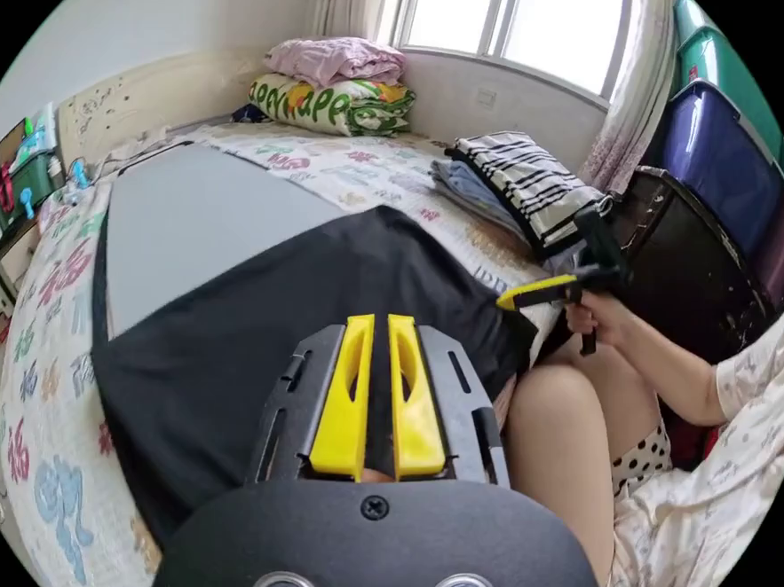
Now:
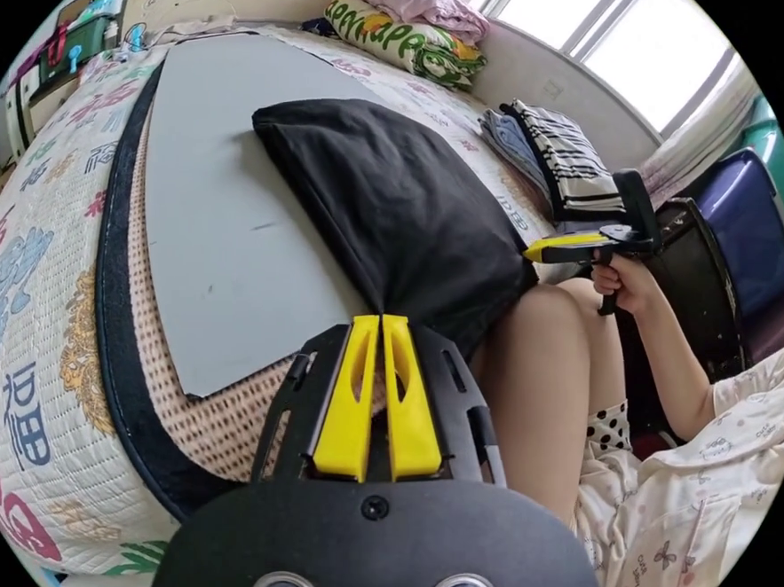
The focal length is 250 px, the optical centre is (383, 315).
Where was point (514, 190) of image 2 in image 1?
[488, 247]
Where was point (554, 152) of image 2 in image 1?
[515, 186]
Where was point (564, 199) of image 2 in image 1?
[541, 238]
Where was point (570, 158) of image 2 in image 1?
[533, 184]
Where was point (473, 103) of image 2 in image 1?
[417, 143]
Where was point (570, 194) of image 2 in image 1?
[546, 229]
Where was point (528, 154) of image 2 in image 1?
[490, 198]
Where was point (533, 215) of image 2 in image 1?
[515, 270]
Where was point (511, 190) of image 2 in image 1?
[485, 249]
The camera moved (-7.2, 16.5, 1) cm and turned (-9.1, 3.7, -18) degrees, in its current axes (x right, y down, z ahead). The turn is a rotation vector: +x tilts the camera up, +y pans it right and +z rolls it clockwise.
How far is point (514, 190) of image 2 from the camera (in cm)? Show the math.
Same point in image 1: (488, 247)
Lens distortion: too large to triangulate
Depth by eye ≈ 58.5 cm
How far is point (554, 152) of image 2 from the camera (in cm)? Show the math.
Same point in image 1: (515, 186)
Lens distortion: too large to triangulate
Depth by eye ≈ 54.1 cm
